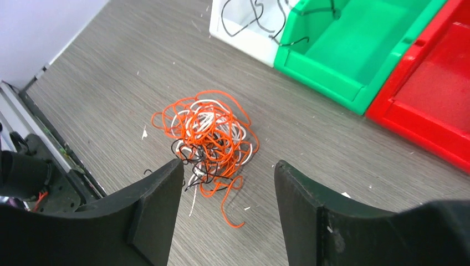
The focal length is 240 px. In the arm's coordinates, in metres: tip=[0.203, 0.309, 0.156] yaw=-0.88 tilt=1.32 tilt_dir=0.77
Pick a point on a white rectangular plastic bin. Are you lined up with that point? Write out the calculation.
White rectangular plastic bin: pixel (245, 32)
Going straight down, the gripper lands at: (266, 201)
Error right in the picture ≈ -0.003 m
Error up in the picture ≈ 0.208 m
Picture right, in the arm's axes = (cos(yaw), sin(yaw)) = (cos(-0.88), sin(-0.88)) = (0.637, -0.771)
Picture up, in the arm's axes = (-sin(yaw), cos(yaw)) = (0.771, 0.637)
Move = error right × picture right + error up × picture up = -0.003 × (0.637, -0.771) + 0.208 × (0.771, 0.637) = (0.158, 0.135) m
Target = tip + move = (0.203, 0.309) + (0.158, 0.135) = (0.361, 0.444) m
Distance to move = √(0.158² + 0.135²) = 0.208 m
Lined up (within 0.02 m)? 0.208 ≥ 0.02, so no
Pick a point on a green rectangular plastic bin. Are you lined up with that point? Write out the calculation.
Green rectangular plastic bin: pixel (345, 45)
Going straight down, the gripper lands at: (266, 201)
Error right in the picture ≈ 0.119 m
Error up in the picture ≈ 0.191 m
Picture right, in the arm's axes = (cos(yaw), sin(yaw)) = (cos(-0.88), sin(-0.88)) = (0.637, -0.771)
Picture up, in the arm's axes = (-sin(yaw), cos(yaw)) = (0.771, 0.637)
Move = error right × picture right + error up × picture up = 0.119 × (0.637, -0.771) + 0.191 × (0.771, 0.637) = (0.223, 0.030) m
Target = tip + move = (0.203, 0.309) + (0.223, 0.030) = (0.426, 0.339) m
Distance to move = √(0.223² + 0.030²) = 0.225 m
Lined up (within 0.02 m)? 0.225 ≥ 0.02, so no
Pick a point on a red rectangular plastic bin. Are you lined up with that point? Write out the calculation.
Red rectangular plastic bin: pixel (417, 112)
Going straight down, the gripper lands at: (266, 201)
Error right in the picture ≈ 0.152 m
Error up in the picture ≈ 0.063 m
Picture right, in the arm's axes = (cos(yaw), sin(yaw)) = (cos(-0.88), sin(-0.88)) = (0.637, -0.771)
Picture up, in the arm's axes = (-sin(yaw), cos(yaw)) = (0.771, 0.637)
Move = error right × picture right + error up × picture up = 0.152 × (0.637, -0.771) + 0.063 × (0.771, 0.637) = (0.145, -0.077) m
Target = tip + move = (0.203, 0.309) + (0.145, -0.077) = (0.348, 0.232) m
Distance to move = √(0.145² + (-0.077)²) = 0.164 m
Lined up (within 0.02 m)? 0.164 ≥ 0.02, so no
